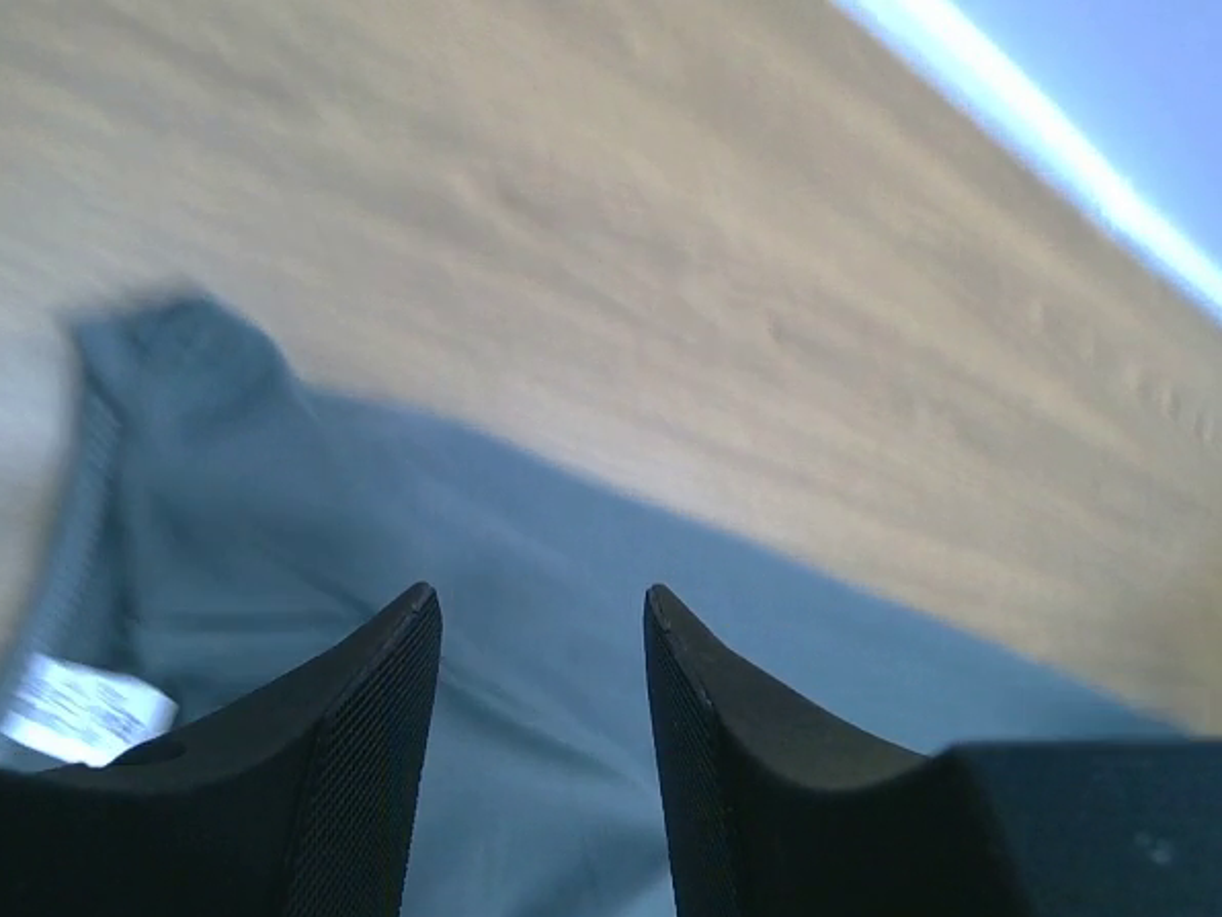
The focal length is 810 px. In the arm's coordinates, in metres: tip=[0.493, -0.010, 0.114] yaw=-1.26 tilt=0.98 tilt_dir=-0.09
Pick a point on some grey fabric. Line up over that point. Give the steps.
Grey fabric: pixel (249, 511)
Spot straight below the gripper: (384, 566)
Offset right in the image ≈ -0.037 m
Offset up in the image ≈ 0.016 m
Image right, in the arm's axes = (cos(yaw), sin(yaw)) = (cos(-1.26), sin(-1.26)) = (0.306, -0.952)
Image up, in the arm's axes = (-sin(yaw), cos(yaw)) = (0.952, 0.306)
Move = offset right × image right + offset up × image up = -0.037 × (0.306, -0.952) + 0.016 × (0.952, 0.306) = (0.004, 0.040) m
Goal = tip + move = (0.493, -0.010) + (0.004, 0.040) = (0.497, 0.030) m
Length of the move = √(0.004² + 0.040²) = 0.040 m
Lined up already (within 0.02 m)? 0.040 ≥ 0.02, so no
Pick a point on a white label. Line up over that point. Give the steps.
White label: pixel (76, 712)
Spot straight below the gripper: (384, 566)
Offset right in the image ≈ -0.077 m
Offset up in the image ≈ -0.032 m
Image right, in the arm's axes = (cos(yaw), sin(yaw)) = (cos(-1.26), sin(-1.26)) = (0.306, -0.952)
Image up, in the arm's axes = (-sin(yaw), cos(yaw)) = (0.952, 0.306)
Move = offset right × image right + offset up × image up = -0.077 × (0.306, -0.952) + (-0.032) × (0.952, 0.306) = (-0.054, 0.064) m
Goal = tip + move = (0.493, -0.010) + (-0.054, 0.064) = (0.439, 0.054) m
Length of the move = √((-0.054)² + 0.064²) = 0.084 m
Lined up already (within 0.02 m)? 0.084 ≥ 0.02, so no
